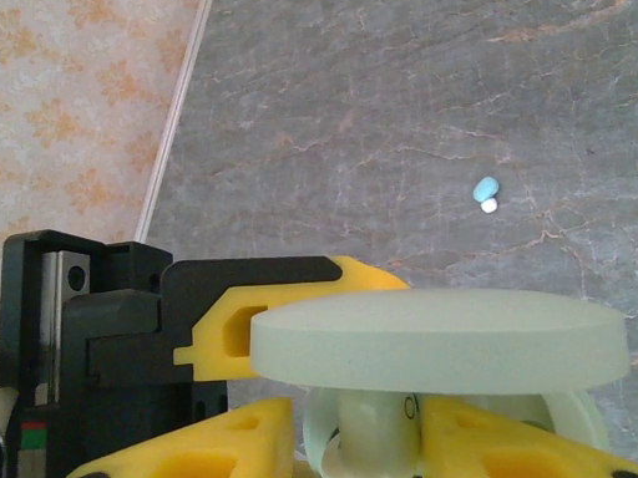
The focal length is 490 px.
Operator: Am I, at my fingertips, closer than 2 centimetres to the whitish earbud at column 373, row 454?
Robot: yes
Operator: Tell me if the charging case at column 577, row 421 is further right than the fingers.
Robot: yes
